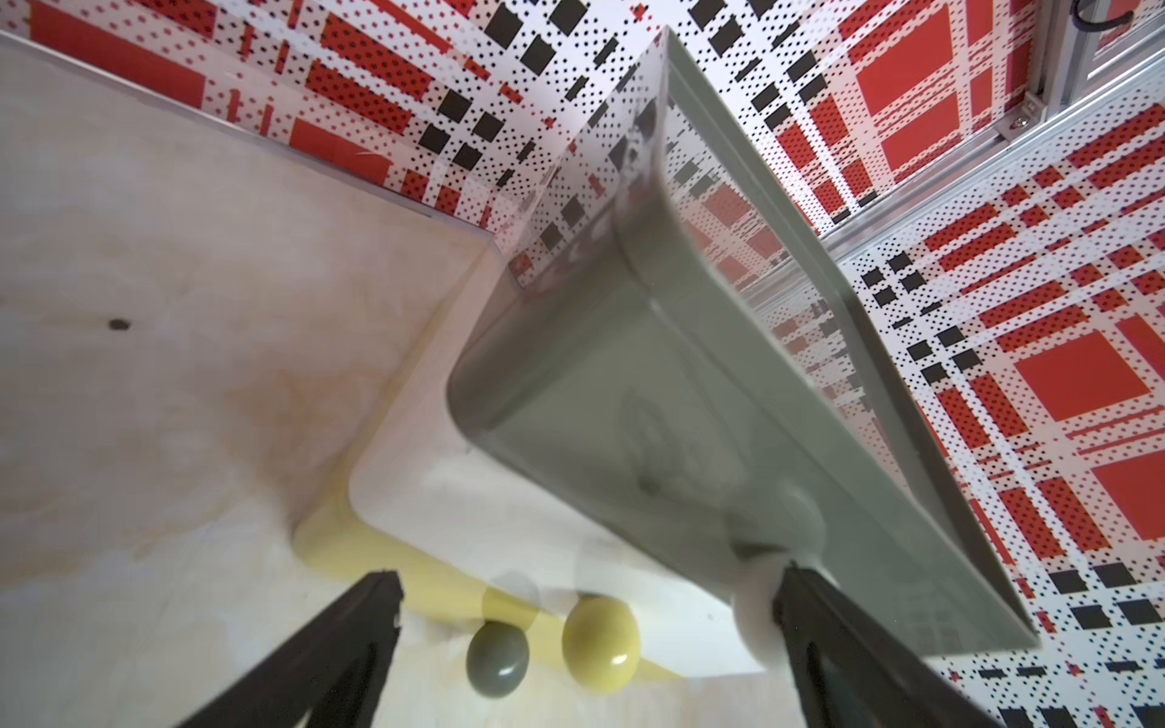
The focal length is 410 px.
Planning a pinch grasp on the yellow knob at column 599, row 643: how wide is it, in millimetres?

Best guess: 29 mm.

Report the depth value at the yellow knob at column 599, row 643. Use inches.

It's roughly 5.6 in from the lens.

